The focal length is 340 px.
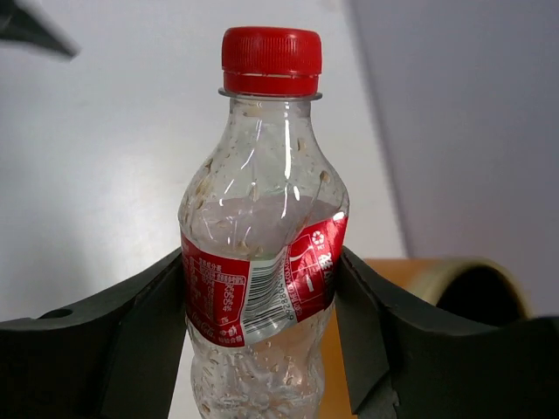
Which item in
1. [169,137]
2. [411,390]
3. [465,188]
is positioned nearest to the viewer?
[411,390]

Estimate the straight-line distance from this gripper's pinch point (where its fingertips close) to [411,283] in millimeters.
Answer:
199

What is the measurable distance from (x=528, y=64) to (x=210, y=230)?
53.3 centimetres

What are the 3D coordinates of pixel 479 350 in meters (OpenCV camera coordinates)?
(0.027, 0.018, 0.046)

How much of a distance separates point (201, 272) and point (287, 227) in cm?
3.2

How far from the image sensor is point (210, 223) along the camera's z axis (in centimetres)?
10.9

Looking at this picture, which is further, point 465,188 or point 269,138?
point 465,188

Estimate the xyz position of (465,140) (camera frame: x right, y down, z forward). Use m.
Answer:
(0.293, -0.117, 0.536)

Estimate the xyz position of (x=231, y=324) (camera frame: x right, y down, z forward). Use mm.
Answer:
(-16, 36, 113)

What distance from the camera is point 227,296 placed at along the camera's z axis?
109mm

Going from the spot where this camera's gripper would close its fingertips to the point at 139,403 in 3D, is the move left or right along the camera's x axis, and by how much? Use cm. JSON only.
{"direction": "left", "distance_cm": 3.0}

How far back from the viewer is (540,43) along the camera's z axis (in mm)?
436

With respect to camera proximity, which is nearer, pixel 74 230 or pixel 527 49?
pixel 74 230

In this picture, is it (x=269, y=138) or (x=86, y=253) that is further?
(x=86, y=253)

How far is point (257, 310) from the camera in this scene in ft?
0.37

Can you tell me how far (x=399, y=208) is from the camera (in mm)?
662

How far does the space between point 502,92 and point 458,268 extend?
326mm

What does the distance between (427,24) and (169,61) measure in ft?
1.35

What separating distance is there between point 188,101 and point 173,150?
0.07 metres

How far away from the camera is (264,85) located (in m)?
0.10

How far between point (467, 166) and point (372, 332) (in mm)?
540

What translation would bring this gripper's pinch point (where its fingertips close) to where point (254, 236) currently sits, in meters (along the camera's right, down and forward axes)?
(-0.001, -0.010, -0.043)

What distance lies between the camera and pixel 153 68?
0.45 meters

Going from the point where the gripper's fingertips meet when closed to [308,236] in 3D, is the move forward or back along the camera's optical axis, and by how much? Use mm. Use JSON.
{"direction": "back", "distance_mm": 36}

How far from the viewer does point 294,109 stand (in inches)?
4.21

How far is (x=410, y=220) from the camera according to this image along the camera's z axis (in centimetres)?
64.6

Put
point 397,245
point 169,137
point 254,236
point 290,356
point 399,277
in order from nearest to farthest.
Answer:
point 254,236, point 290,356, point 399,277, point 169,137, point 397,245
